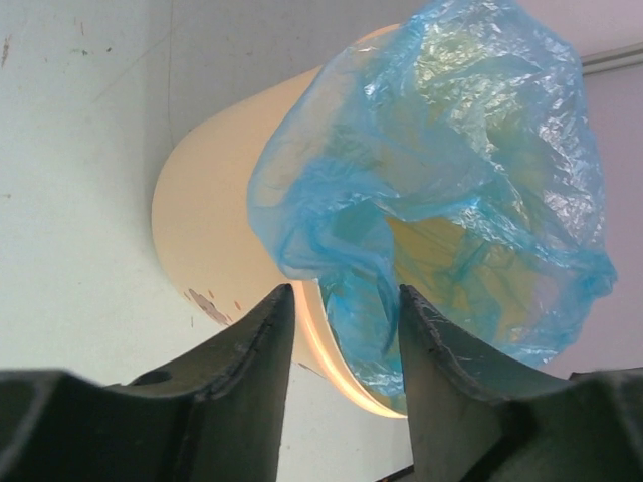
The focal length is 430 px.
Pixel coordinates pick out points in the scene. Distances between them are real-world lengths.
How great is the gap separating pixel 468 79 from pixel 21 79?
310mm

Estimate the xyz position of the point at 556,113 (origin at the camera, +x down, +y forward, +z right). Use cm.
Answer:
(-7.6, 24.9, 14.1)

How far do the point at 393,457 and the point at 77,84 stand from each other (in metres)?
0.588

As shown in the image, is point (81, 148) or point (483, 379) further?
point (81, 148)

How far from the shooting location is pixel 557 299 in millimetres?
281

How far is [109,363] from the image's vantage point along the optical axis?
14.48 inches

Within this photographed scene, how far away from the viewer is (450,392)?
69 millimetres

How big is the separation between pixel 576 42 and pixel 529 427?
0.879m

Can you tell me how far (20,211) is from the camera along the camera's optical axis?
0.324 m

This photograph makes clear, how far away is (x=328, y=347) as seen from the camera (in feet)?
0.652

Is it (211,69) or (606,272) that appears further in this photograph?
(211,69)

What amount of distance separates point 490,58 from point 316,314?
16.3 cm

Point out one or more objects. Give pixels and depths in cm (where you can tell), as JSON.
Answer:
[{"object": "bag", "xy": [445, 171]}, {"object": "bin", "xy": [214, 231], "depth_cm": 27.1}]

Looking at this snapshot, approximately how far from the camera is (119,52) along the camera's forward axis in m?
0.361

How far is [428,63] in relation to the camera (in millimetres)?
209

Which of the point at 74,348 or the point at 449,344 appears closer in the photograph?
the point at 449,344

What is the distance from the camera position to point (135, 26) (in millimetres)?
368

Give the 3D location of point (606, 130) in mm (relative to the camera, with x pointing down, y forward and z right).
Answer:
(-204, 756, 524)
